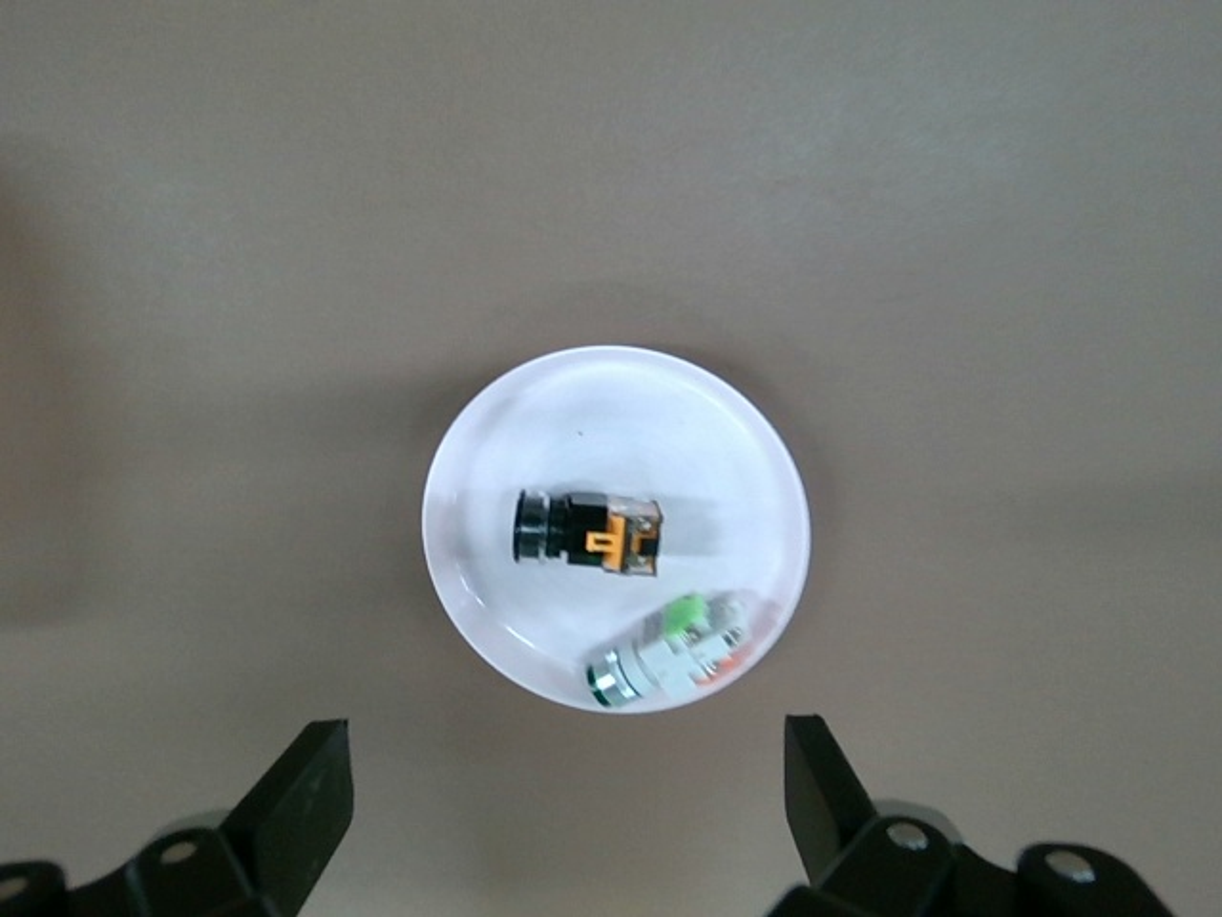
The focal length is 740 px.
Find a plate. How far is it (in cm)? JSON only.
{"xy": [625, 421], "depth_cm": 35.4}
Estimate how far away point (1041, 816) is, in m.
0.385
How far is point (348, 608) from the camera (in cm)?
39.8
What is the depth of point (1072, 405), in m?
0.332
